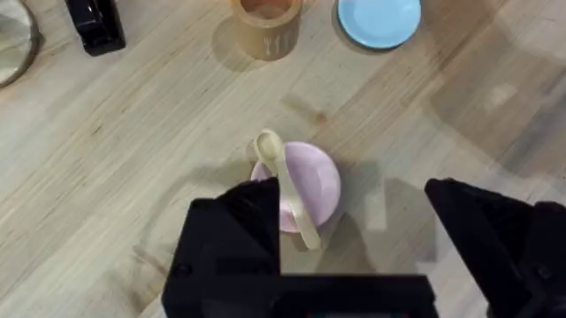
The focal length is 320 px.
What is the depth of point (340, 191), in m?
0.294
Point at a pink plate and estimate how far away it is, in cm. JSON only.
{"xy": [313, 171], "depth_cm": 29.0}
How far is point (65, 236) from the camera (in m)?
0.280
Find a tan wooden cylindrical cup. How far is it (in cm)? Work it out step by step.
Pixel: (268, 31)
Edges: (235, 30), (298, 30)
Size in the image = 298 - 235 = 63 px
Real size ≈ 5.4 cm
Distance = focal length × real size / size in the image = 320 × 5.4 / 63 = 27.4 cm
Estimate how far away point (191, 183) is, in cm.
29.0
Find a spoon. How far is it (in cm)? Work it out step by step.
Pixel: (268, 144)
Edges: (262, 133), (319, 246)
Size in the image = √((319 - 262)² + (246 - 133)²) = 127 px
Real size ≈ 10.9 cm
Distance = focal length × real size / size in the image = 320 × 10.9 / 127 = 27.5 cm
